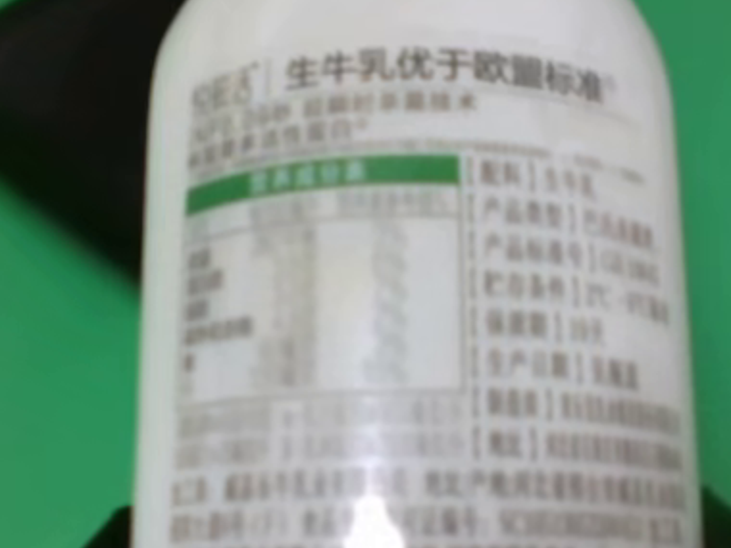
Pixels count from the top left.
Question: How far from the camera would you say the bottle at 412,310 is? I need it in inches.
Answer: It's about 3.6 inches away.

Question: For my depth test, please say which of pixel 337,506 and pixel 116,464 is the farther object.
Answer: The farther one is pixel 116,464.

Question: Order pixel 97,362 and pixel 266,362 by distance to the camera: which is closest?
Answer: The closer one is pixel 266,362.

Question: Which one's further back, pixel 464,227 or pixel 81,385?
Answer: Pixel 81,385, by depth.

